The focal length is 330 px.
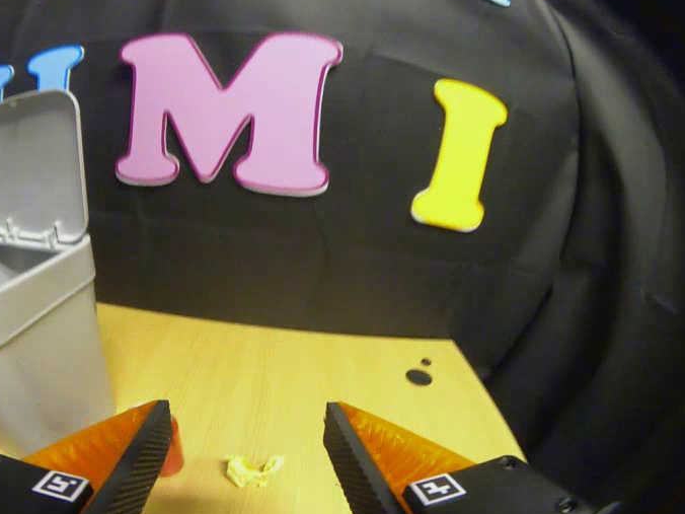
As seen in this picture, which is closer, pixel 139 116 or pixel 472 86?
pixel 139 116

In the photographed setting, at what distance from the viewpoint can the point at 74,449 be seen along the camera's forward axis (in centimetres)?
6.2

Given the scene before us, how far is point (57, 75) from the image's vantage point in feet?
0.956

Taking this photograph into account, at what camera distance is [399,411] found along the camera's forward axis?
0.463 m

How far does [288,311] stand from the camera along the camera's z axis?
589 mm

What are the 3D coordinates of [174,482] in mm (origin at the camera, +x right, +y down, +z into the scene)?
(-163, 290, 242)

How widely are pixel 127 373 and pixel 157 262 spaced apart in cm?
22.6

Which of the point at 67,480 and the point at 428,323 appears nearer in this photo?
the point at 67,480

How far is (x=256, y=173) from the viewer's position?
1.466ft

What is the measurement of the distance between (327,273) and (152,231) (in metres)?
0.307

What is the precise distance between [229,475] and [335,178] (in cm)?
47.7

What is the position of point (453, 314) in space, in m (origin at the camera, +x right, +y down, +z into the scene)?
(0.246, 0.131, 0.660)

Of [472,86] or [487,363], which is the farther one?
[487,363]

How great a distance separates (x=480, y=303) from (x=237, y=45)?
2.289 feet

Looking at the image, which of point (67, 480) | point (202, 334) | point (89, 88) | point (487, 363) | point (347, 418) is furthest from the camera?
point (487, 363)

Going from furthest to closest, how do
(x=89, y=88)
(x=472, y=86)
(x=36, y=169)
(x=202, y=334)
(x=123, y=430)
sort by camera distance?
(x=202, y=334), (x=472, y=86), (x=89, y=88), (x=36, y=169), (x=123, y=430)

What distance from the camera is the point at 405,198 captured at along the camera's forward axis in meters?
0.515

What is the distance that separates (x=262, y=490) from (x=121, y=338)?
40.2 cm

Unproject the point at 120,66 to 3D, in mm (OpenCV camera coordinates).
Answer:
(-300, -351, 326)

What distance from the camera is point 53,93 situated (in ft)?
0.569

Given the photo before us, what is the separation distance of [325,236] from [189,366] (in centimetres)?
32.7

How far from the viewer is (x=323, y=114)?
431 millimetres

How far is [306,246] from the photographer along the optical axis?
0.524 metres
